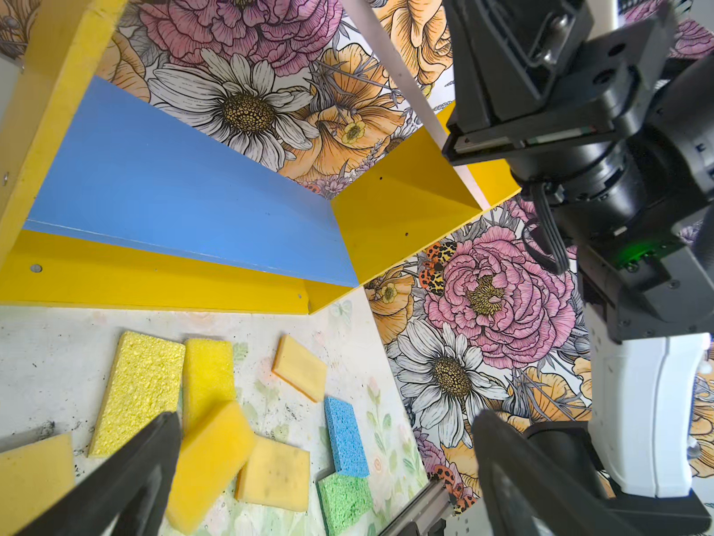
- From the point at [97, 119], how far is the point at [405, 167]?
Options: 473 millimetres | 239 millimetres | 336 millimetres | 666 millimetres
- 473 millimetres
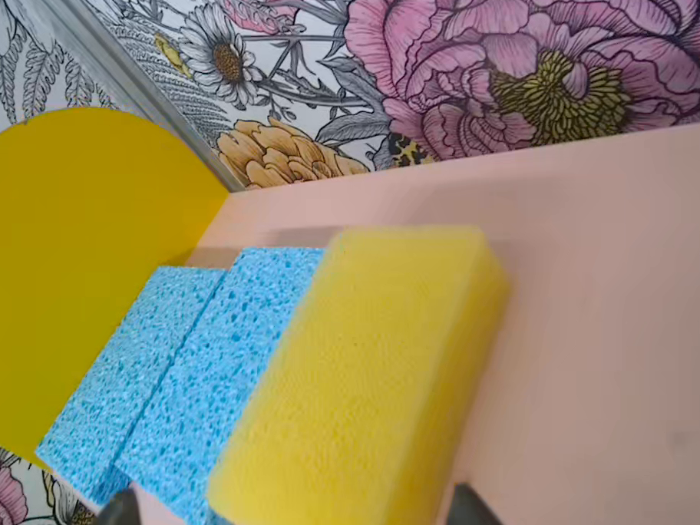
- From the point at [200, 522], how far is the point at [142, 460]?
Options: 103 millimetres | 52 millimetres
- 52 millimetres
